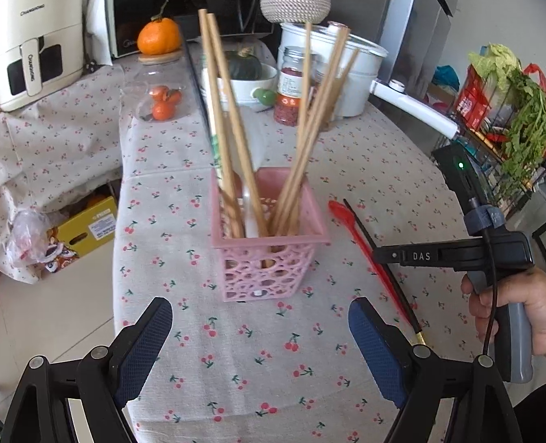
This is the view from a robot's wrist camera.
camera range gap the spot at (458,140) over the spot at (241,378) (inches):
12.4
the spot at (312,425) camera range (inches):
6.2
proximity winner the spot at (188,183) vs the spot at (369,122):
spot at (188,183)
